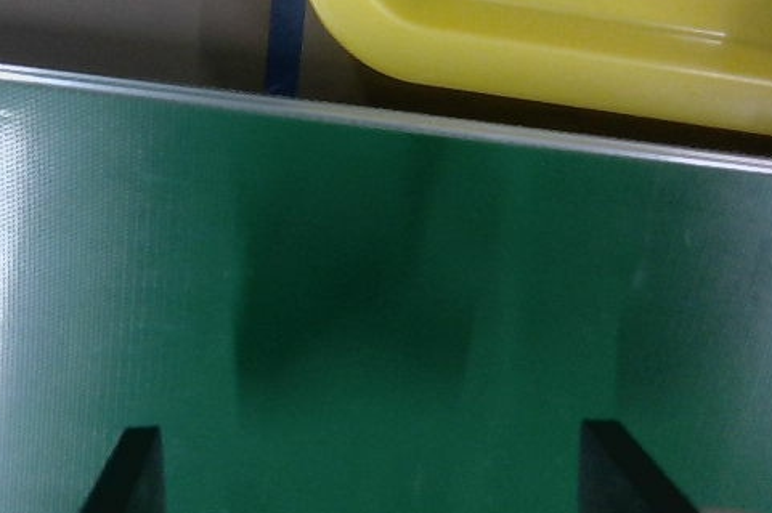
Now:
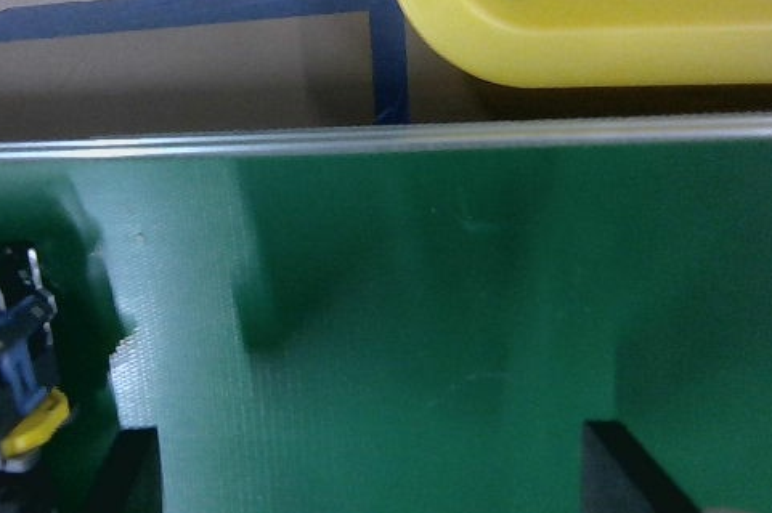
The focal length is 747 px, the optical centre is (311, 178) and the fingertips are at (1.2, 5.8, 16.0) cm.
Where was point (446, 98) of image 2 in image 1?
[333, 81]
